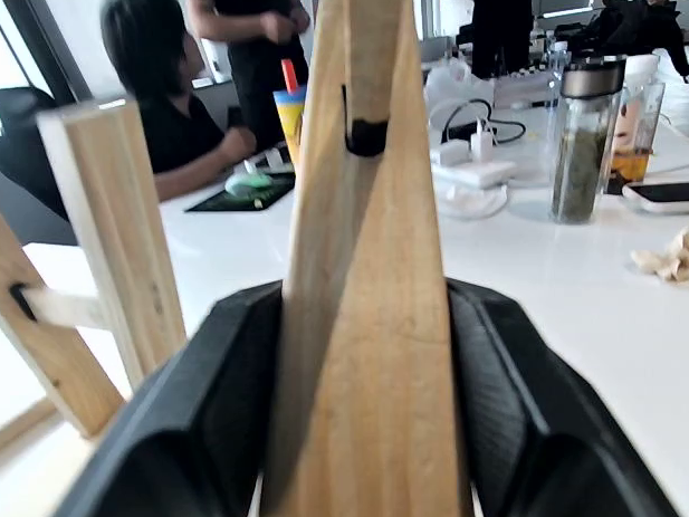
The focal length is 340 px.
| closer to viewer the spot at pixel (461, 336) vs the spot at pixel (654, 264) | spot at pixel (461, 336) |
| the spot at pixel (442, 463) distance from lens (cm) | 6 |
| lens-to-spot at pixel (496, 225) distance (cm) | 50 |
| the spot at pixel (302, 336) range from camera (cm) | 8 |
